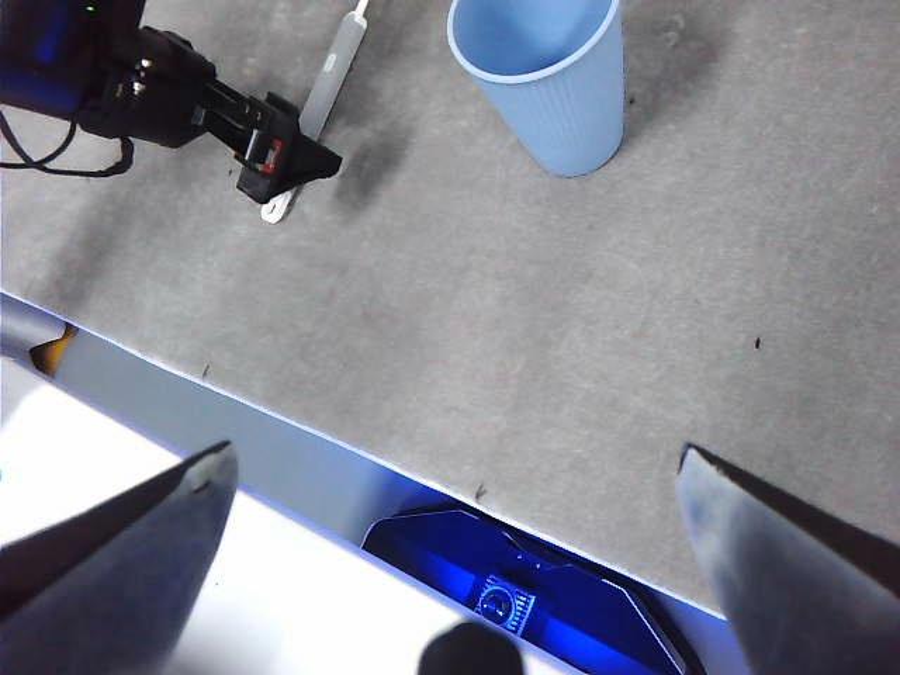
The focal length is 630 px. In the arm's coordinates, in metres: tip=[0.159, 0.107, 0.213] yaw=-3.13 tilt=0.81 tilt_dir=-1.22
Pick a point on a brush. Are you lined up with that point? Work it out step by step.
Brush: pixel (333, 72)
Spot straight below the gripper: (597, 536)
Offset right in the picture ≈ -0.167 m
Offset up in the picture ≈ 0.332 m
Picture right, in the arm's axes = (cos(yaw), sin(yaw)) = (cos(-3.13), sin(-3.13)) = (-1.000, -0.012)
Picture up, in the arm's axes = (-sin(yaw), cos(yaw)) = (0.012, -1.000)
Move = offset right · picture right + offset up · picture up = -0.167 · (-1.000, -0.012) + 0.332 · (0.012, -1.000) = (0.171, -0.330) m
Goal = tip + move = (0.159, 0.107) + (0.171, -0.330) = (0.330, -0.223) m
Length of the move = √(0.171² + (-0.330)²) = 0.372 m
Lined up (within 0.02 m)? 0.372 ≥ 0.02, so no
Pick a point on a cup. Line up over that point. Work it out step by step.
Cup: pixel (542, 78)
Spot straight below the gripper: (597, 536)
Offset right in the picture ≈ 0.005 m, ignoring height (the point only appears left of the landing spot because of the viewpoint)
Offset up in the picture ≈ 0.186 m
Picture right, in the arm's axes = (cos(yaw), sin(yaw)) = (cos(-3.13), sin(-3.13)) = (-1.000, -0.012)
Picture up, in the arm's axes = (-sin(yaw), cos(yaw)) = (0.012, -1.000)
Move = offset right · picture right + offset up · picture up = 0.005 · (-1.000, -0.012) + 0.186 · (0.012, -1.000) = (-0.003, -0.186) m
Goal = tip + move = (0.159, 0.107) + (-0.003, -0.186) = (0.156, -0.079) m
Length of the move = √((-0.003)² + (-0.186)²) = 0.186 m
Lined up to begin with (within 0.02 m)? 0.186 ≥ 0.02, so no
